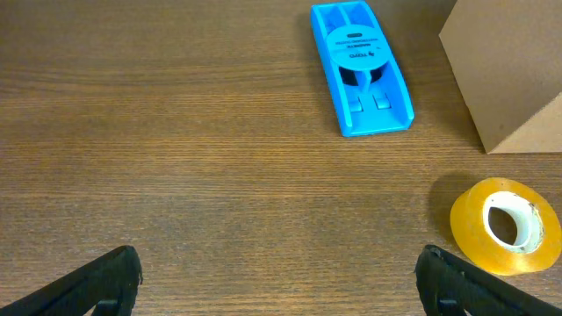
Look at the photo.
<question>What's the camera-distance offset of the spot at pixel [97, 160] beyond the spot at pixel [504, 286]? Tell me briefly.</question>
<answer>The spot at pixel [97, 160] sits 15.6 cm further back.</answer>
